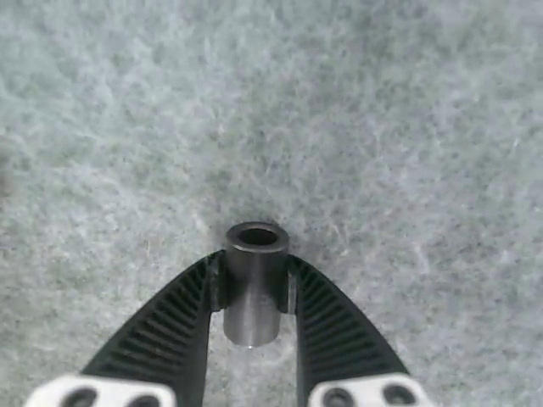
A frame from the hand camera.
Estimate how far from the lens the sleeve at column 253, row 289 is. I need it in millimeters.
110 mm, roughly.
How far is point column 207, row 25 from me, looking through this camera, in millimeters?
It's about 103 mm away.
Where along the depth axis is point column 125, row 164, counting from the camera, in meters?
Point column 125, row 164 sits about 0.116 m away.
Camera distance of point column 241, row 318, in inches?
I'd estimate 4.5 in.
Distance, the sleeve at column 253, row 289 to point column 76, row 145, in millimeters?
~68 mm
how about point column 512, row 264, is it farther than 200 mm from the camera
no
